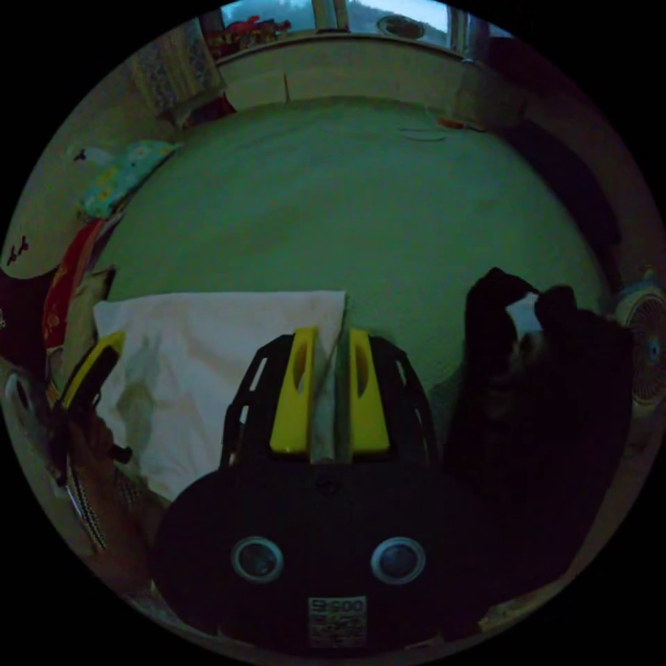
* **the spot at (253,291) distance to camera (centimeters):** 34
* **the spot at (400,245) distance to camera (centimeters):** 34
* **the spot at (341,166) distance to camera (centimeters):** 43
* **the spot at (234,368) distance to camera (centimeters):** 30
* **the spot at (202,193) distance to camera (centimeters):** 45
